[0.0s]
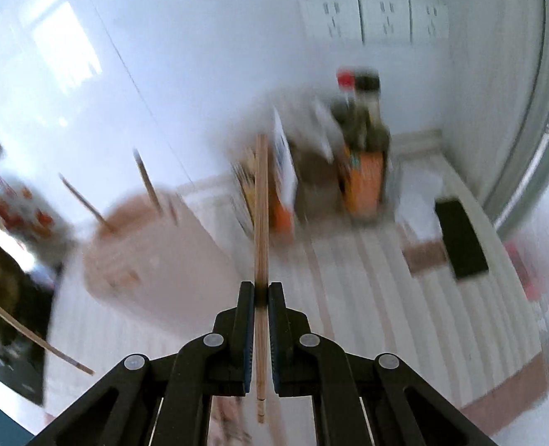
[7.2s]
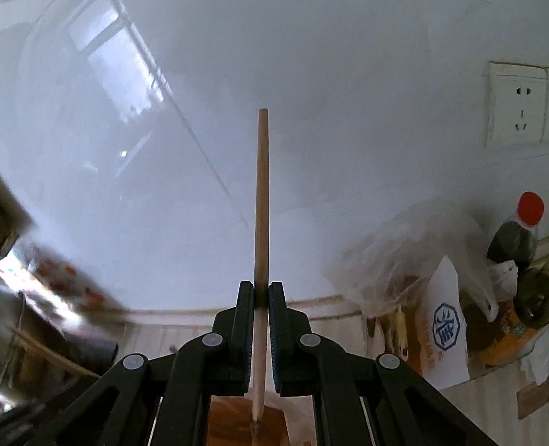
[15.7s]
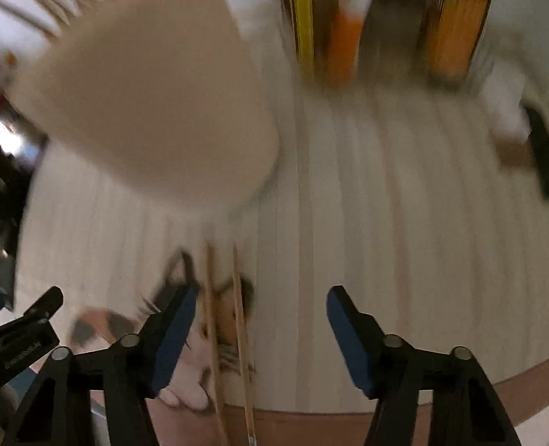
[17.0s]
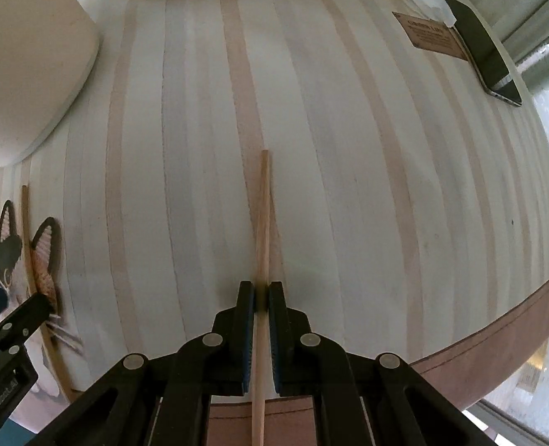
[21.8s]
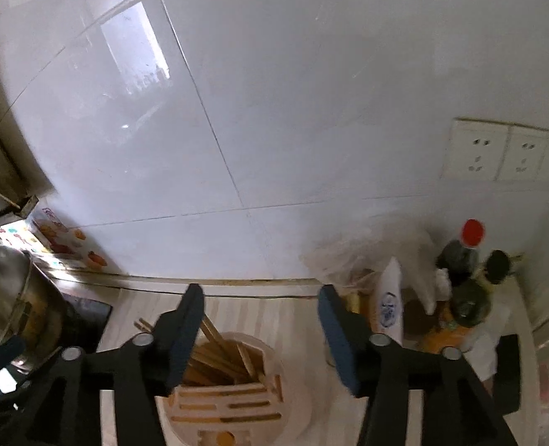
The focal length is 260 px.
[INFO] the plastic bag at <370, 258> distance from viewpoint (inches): 13.0
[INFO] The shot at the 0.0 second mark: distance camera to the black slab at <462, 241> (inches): 13.5
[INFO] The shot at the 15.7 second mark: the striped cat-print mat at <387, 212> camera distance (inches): 8.6
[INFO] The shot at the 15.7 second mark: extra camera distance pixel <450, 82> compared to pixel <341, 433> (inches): 1.2
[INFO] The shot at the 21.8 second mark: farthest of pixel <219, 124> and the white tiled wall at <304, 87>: pixel <219, 124>
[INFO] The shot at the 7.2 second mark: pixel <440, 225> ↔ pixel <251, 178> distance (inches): 7.9
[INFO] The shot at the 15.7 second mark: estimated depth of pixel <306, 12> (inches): 6.6
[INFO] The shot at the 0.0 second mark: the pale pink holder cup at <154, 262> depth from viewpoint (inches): 8.2
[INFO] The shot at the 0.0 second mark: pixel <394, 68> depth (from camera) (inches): 13.1
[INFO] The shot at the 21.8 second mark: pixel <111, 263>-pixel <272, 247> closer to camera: pixel <272, 247>
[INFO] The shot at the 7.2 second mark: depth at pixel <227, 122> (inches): 7.3
